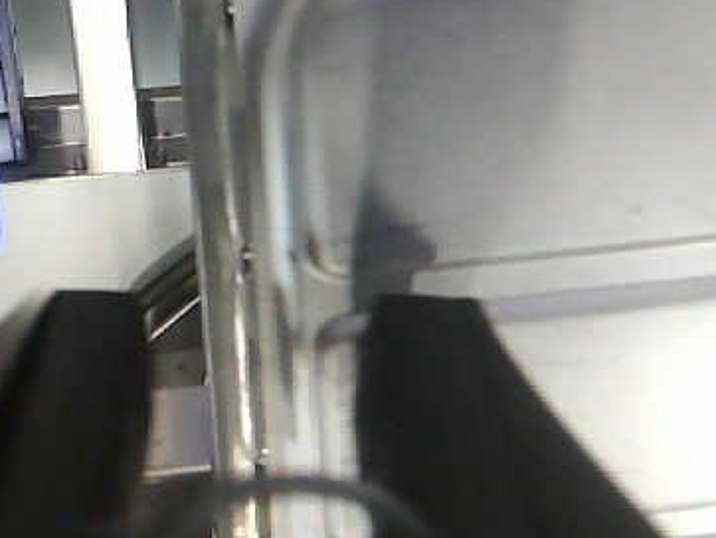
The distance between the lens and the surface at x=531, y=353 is 135 millimeters.
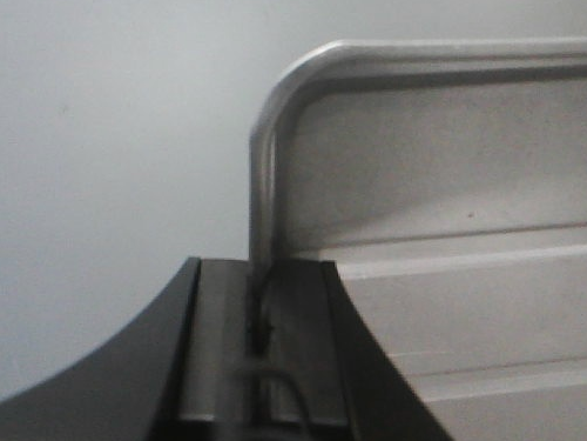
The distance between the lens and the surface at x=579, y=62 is 145 millimeters.
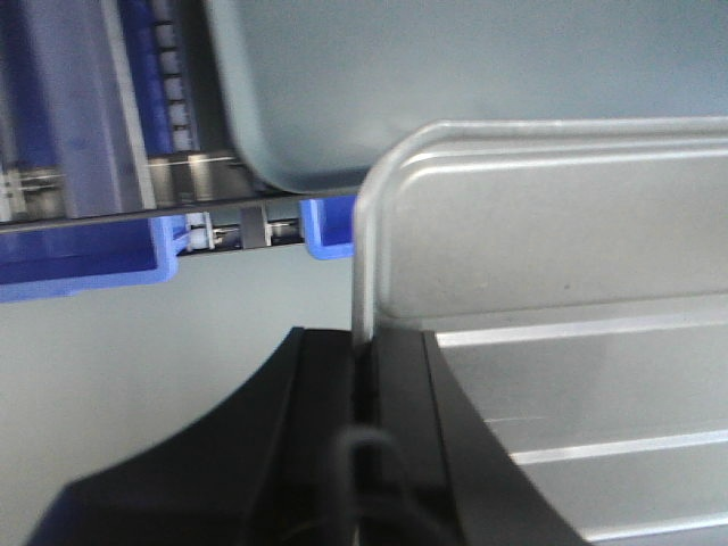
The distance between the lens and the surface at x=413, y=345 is 109 millimeters.
